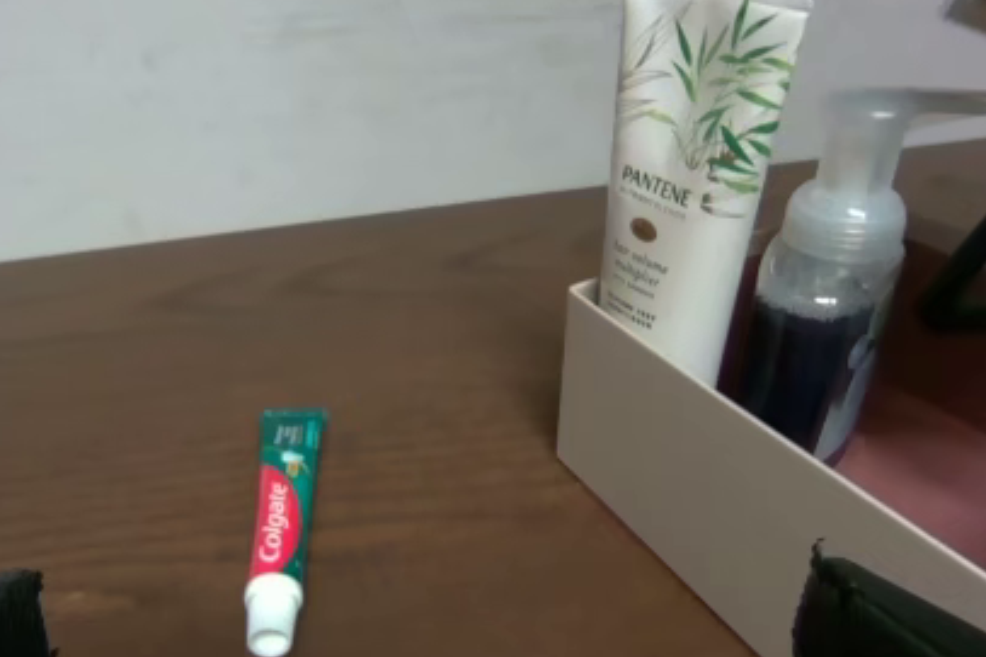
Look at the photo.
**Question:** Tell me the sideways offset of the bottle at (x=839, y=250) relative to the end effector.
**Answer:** 165 mm right.

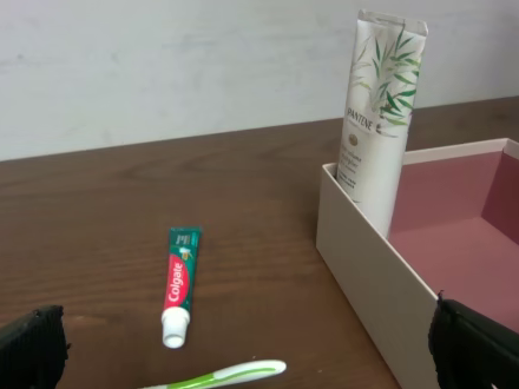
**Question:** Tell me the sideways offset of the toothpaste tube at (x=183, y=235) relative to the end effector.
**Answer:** 58 mm left.

